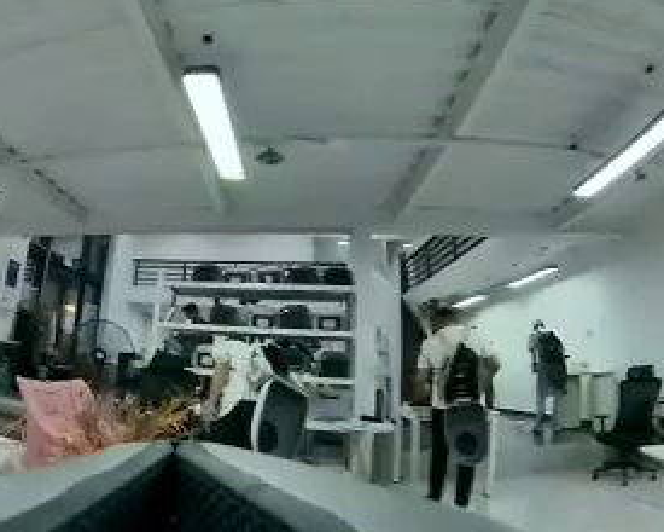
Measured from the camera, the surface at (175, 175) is 314.8 cm away.
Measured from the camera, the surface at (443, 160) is 304.5 cm away.
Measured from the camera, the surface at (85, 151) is 254.9 cm away.
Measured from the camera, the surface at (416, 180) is 339.9 cm away.
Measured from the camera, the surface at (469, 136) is 282.4 cm away.
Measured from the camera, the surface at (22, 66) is 156.0 cm away.
